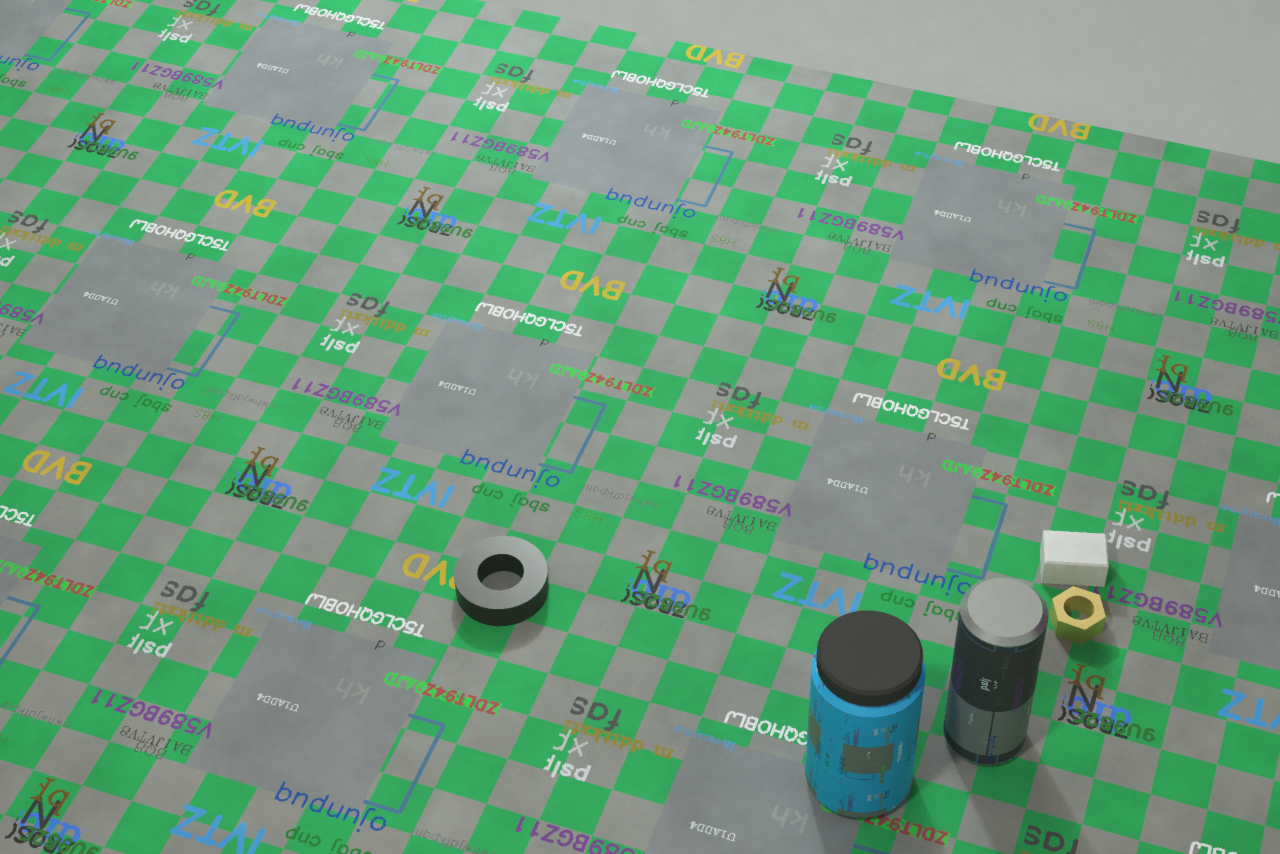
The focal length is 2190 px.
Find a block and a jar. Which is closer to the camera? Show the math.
Block: pixel (1074, 558), depth ≈ 148.2 cm
Jar: pixel (864, 713), depth ≈ 128.9 cm
Comparison: 128.9 < 148.2
Closer: jar
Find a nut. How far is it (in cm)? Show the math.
Location: (1082, 605)
Endpoints: (1069, 640), (1085, 590)
Size in pixels = √((1085 - 1069)² + (640 - 590)²) = 52 px
True size ≈ 3.7 cm
Depth = focal length × true size / size in pixels = 2190 × 3.7 / 52 = 155.8 cm
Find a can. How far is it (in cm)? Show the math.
Location: (994, 669)
Endpoints: (952, 665), (1036, 677)
Size in pixels = √((1036 - 952)² + (677 - 665)²) = 85 px
True size ≈ 5.1 cm
Depth = focal length × true size / size in pixels = 2190 × 5.1 / 85 = 131.4 cm
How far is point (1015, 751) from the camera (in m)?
1.39
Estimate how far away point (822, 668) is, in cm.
129.1
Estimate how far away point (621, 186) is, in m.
1.79
